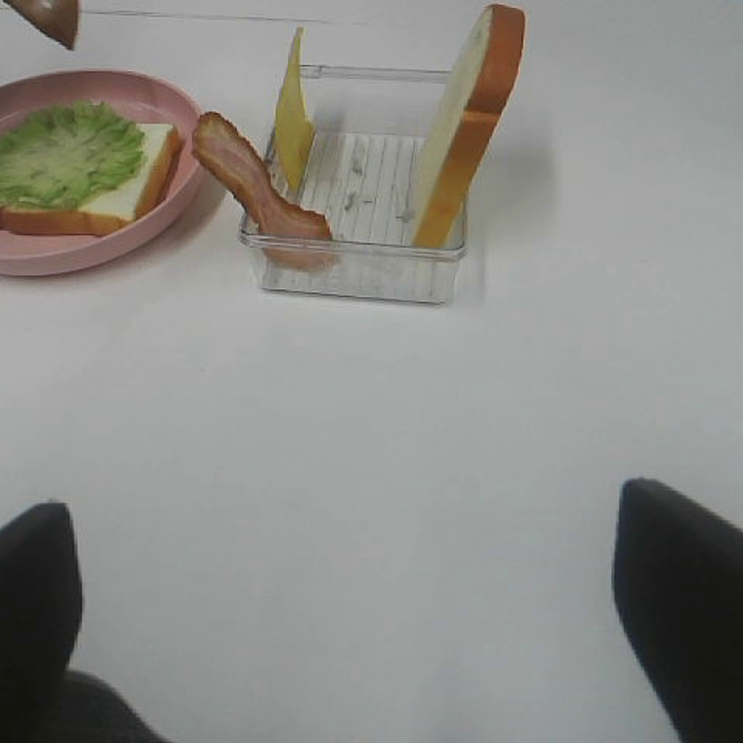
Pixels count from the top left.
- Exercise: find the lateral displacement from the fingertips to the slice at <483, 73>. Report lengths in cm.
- Maybe 8.4 cm right.
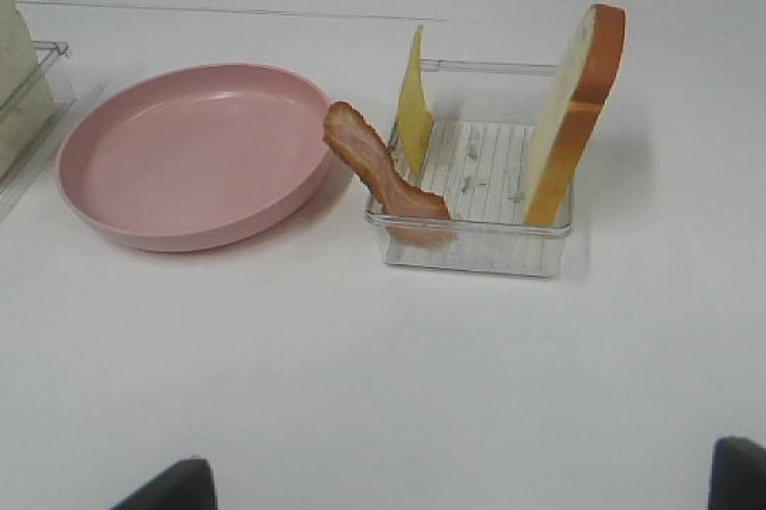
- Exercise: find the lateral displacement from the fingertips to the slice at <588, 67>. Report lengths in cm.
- Maybe 8.4 cm right.
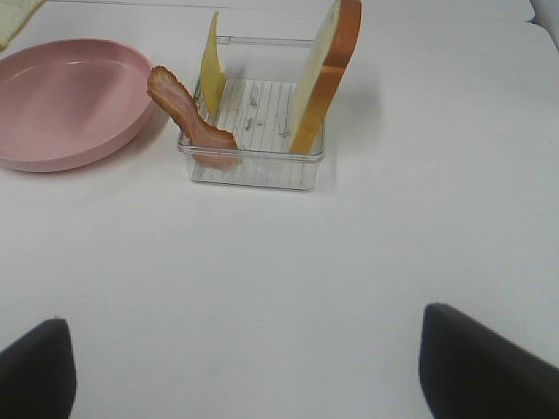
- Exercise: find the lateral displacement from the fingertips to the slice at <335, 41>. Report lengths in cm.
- Maybe 8.4 cm right.
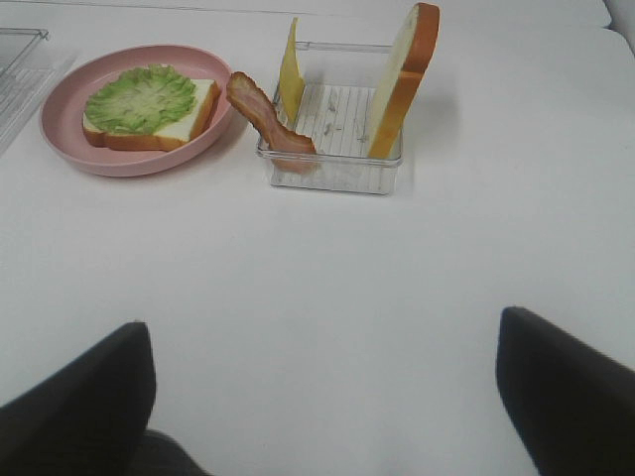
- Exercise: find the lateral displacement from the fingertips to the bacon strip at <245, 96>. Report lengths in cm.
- Maybe 5.6 cm left.
